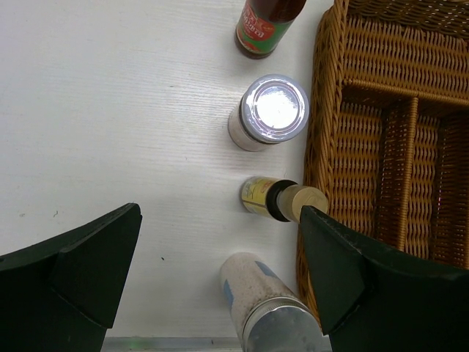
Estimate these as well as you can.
lateral gap from the jaws to the wicker tray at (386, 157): Right by 20.0 cm
the tall red-green bottle L/R of the jaws: Right
